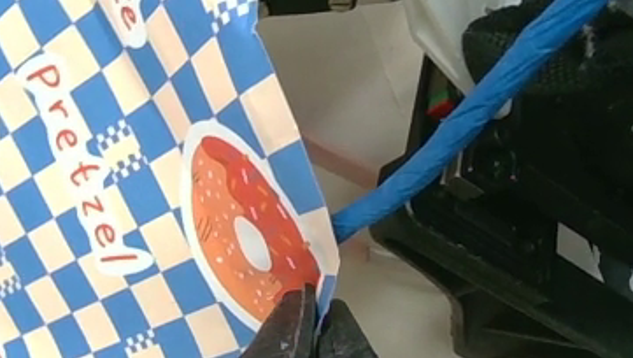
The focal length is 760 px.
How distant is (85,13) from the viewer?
0.173 meters

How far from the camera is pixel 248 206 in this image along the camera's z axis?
0.155m

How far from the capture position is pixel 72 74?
180mm

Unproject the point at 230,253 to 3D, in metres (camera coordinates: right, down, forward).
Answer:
(-0.018, 0.016, 0.163)

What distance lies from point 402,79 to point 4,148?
0.186 meters

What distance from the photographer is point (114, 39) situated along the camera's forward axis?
0.557ft

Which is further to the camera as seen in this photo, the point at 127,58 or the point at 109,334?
the point at 109,334

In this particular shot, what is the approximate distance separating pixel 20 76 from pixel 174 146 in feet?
0.169

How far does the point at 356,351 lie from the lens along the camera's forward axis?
0.106 meters

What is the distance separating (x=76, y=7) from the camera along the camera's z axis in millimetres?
174

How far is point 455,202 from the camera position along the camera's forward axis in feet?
0.596

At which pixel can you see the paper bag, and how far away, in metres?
(35, 134), 0.191 metres

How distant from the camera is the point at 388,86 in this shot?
13.32 inches

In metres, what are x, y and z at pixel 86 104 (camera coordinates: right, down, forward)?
(-0.054, -0.017, 0.180)

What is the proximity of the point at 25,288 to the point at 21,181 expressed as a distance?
0.030 m

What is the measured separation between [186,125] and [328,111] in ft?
0.621
